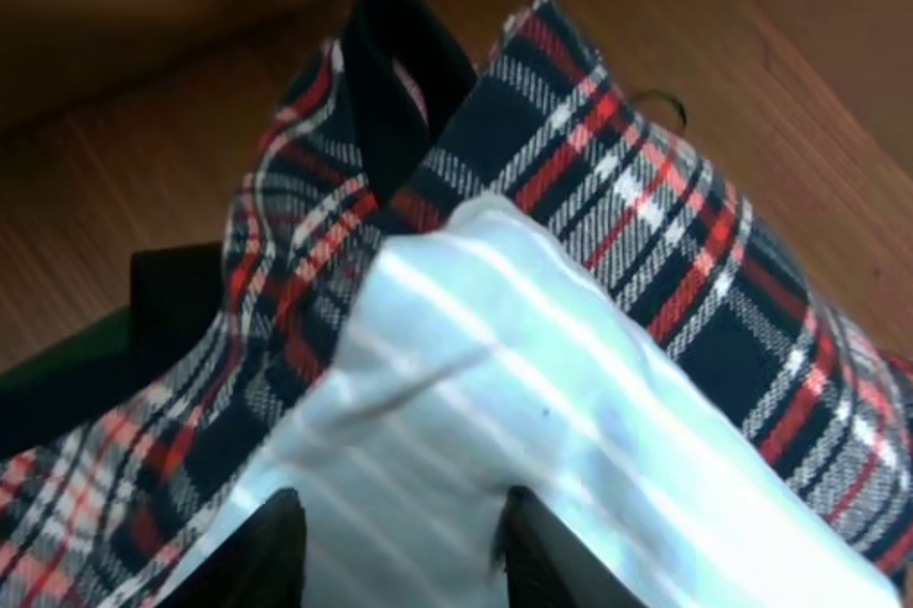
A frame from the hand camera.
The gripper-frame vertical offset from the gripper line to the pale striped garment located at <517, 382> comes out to two centimetres up.
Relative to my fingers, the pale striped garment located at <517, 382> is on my right.
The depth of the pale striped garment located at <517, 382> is nine centimetres.
